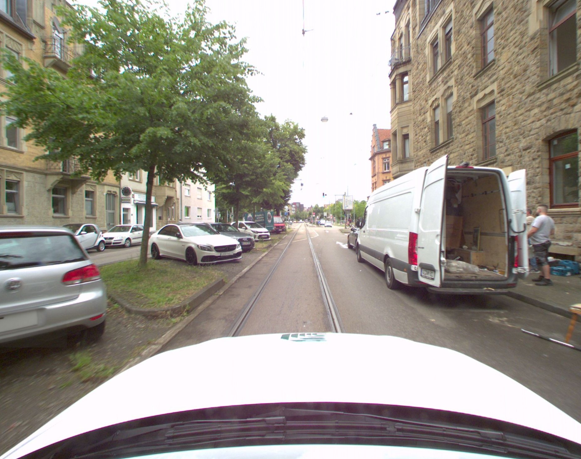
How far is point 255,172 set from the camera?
16.9 m

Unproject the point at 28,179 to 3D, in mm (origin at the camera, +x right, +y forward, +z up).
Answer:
(-14415, 17140, 2717)

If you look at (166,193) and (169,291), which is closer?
(169,291)

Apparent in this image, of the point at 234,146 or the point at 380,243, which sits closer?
the point at 380,243

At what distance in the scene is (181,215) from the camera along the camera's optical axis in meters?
37.7

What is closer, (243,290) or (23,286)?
(23,286)

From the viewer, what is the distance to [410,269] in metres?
5.50

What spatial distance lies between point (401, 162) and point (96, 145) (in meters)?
16.2

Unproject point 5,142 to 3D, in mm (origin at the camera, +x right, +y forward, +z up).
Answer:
(-14490, 15829, 4413)

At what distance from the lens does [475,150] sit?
11.2m

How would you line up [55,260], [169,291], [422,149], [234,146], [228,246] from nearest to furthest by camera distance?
[55,260] < [169,291] < [234,146] < [228,246] < [422,149]

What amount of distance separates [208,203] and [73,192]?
93.5 feet

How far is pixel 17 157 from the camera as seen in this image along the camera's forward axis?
54.0 ft

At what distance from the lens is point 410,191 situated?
226 inches

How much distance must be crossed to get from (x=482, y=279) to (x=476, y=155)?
26.0 ft

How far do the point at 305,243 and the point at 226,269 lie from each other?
452 inches

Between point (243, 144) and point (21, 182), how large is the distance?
15729mm

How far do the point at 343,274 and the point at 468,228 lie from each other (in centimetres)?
336

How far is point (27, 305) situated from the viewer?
3.13 m

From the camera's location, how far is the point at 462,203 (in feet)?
23.0

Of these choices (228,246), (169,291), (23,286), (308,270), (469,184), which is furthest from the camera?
(228,246)

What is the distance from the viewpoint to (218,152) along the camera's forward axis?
7.73 metres

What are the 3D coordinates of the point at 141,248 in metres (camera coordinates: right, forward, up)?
(-3.85, 8.02, -0.48)
